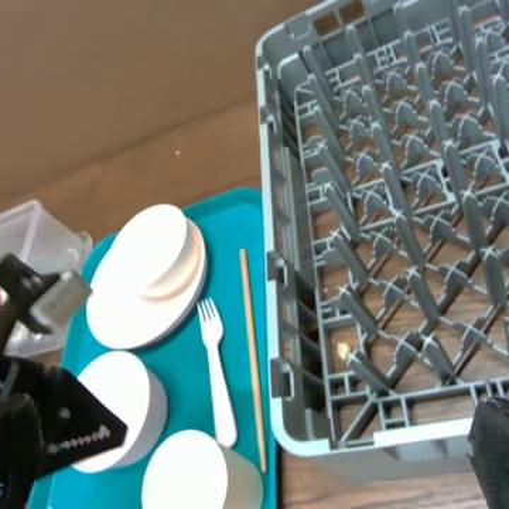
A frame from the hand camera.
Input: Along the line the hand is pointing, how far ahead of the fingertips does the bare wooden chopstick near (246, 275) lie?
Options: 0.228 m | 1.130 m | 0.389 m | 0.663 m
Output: 0.389 m
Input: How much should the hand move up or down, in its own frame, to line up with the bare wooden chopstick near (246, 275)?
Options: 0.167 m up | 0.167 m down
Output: 0.167 m down
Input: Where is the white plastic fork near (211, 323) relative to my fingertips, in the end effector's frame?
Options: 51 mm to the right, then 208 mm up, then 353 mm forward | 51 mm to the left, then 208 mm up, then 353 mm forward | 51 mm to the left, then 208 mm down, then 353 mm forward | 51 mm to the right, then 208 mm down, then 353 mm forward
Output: 51 mm to the left, then 208 mm down, then 353 mm forward
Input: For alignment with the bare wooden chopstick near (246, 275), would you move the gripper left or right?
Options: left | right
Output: left
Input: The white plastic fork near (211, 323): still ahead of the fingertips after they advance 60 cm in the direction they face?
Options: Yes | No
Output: No
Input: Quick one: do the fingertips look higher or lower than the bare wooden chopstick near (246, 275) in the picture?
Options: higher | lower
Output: lower
